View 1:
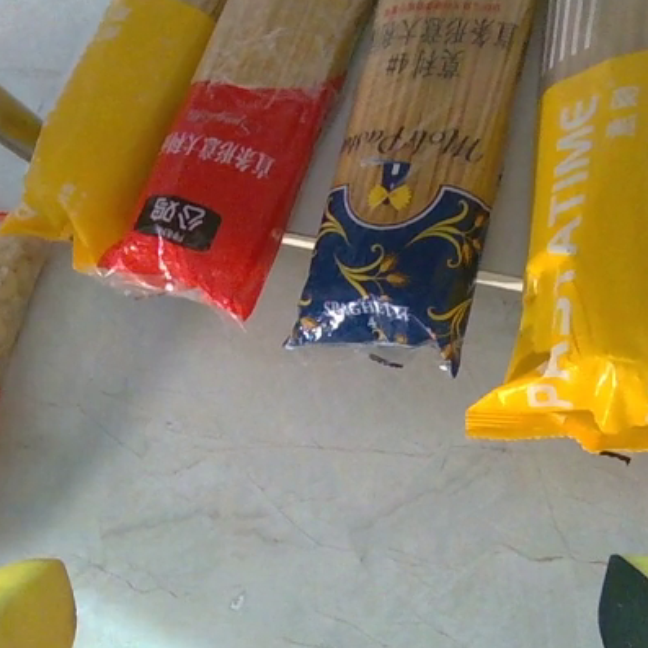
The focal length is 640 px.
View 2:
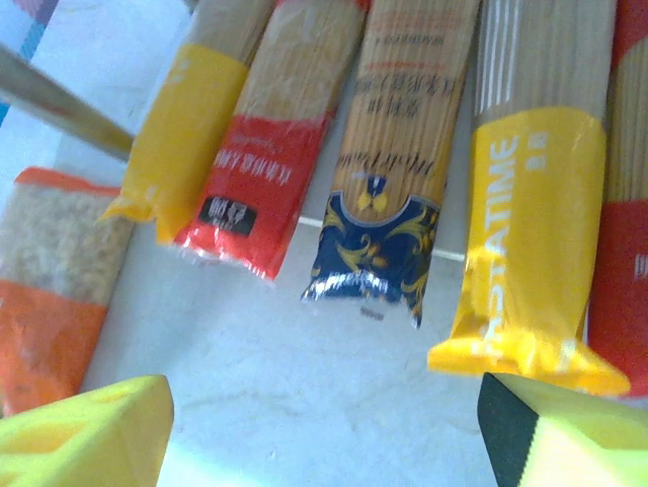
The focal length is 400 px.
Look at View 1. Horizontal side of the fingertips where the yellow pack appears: right
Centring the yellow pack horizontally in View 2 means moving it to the right.
